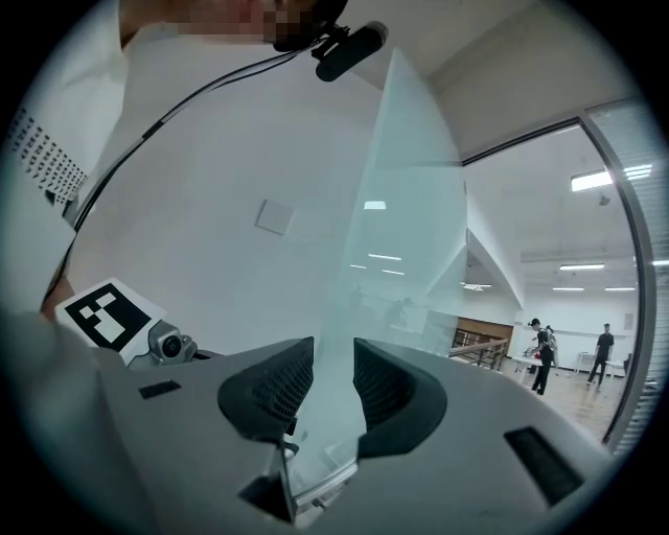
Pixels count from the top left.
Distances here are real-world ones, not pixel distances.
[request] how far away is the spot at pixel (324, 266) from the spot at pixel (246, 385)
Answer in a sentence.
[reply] The direct distance between the spot at pixel (246, 385) and the spot at pixel (324, 266) works out to 47.0cm.
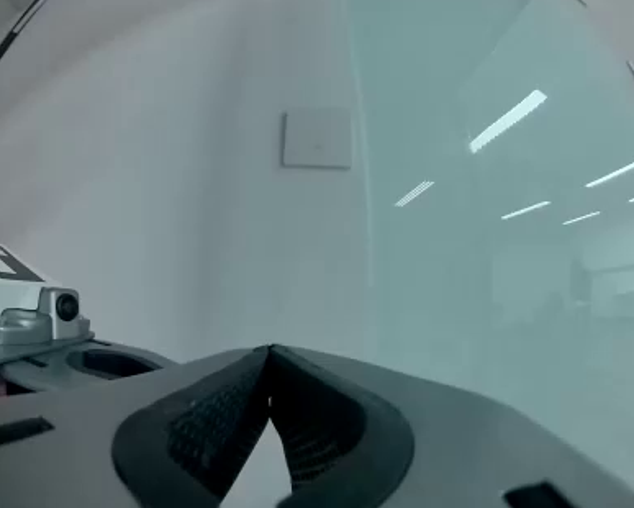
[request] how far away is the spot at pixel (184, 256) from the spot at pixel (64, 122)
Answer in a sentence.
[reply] The direct distance between the spot at pixel (64, 122) and the spot at pixel (184, 256) works out to 38.8cm.
